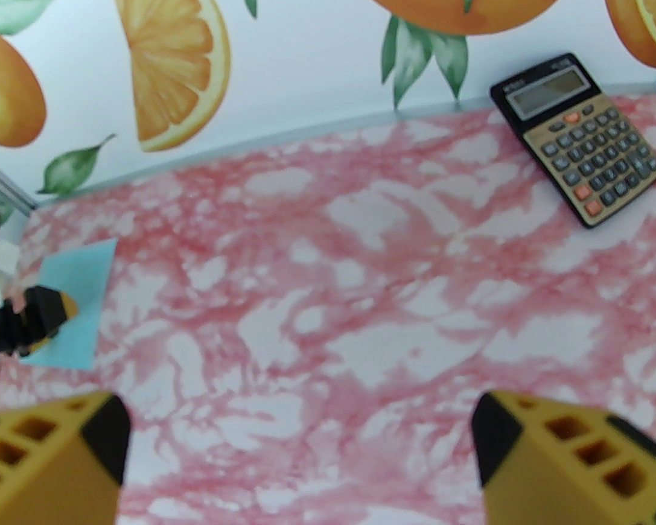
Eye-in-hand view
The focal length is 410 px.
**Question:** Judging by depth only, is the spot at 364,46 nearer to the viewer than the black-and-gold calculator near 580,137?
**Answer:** No.

